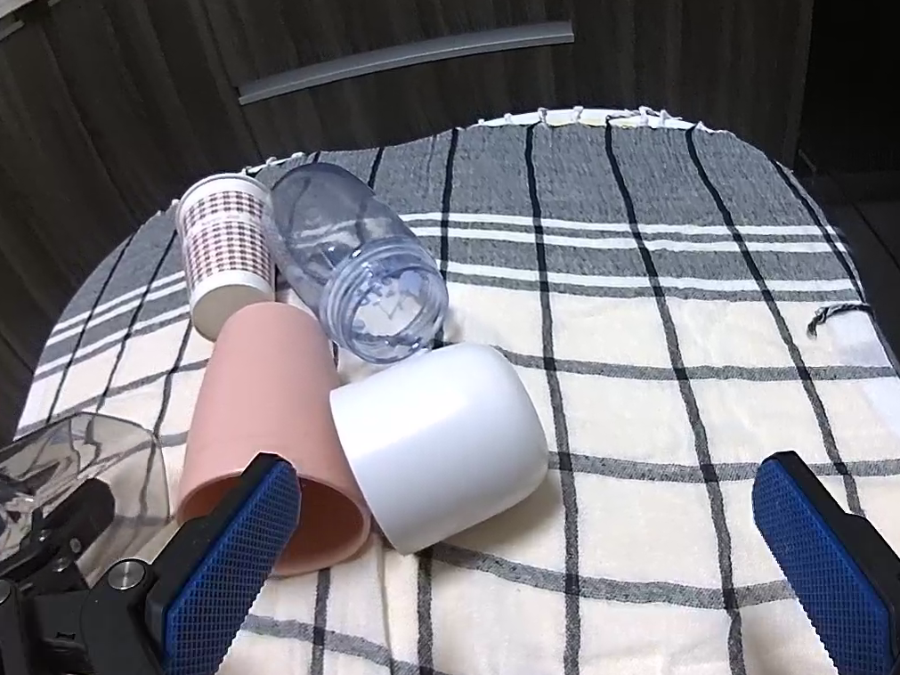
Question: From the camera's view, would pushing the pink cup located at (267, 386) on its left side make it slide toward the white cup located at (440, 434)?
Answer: yes

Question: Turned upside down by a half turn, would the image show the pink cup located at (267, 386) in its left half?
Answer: no

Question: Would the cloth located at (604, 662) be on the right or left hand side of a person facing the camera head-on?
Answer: left

